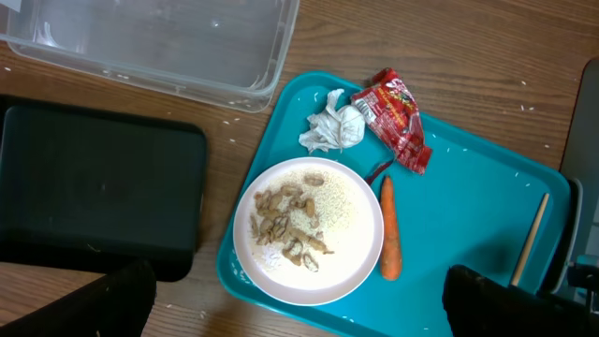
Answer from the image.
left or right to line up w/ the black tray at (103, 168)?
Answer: left
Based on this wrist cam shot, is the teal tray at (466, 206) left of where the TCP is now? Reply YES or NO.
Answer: NO
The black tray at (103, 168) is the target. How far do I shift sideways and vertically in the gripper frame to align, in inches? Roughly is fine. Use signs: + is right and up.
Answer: -10, -4
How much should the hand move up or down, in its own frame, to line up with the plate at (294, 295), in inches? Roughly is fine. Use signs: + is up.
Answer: -10
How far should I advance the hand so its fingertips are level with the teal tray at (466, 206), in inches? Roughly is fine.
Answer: 11
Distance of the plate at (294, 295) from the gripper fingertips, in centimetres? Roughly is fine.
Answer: 32
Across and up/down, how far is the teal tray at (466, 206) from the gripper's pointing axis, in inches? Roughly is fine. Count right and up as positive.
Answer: 9, -6
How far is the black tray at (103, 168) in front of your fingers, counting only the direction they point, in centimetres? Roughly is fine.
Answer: 27
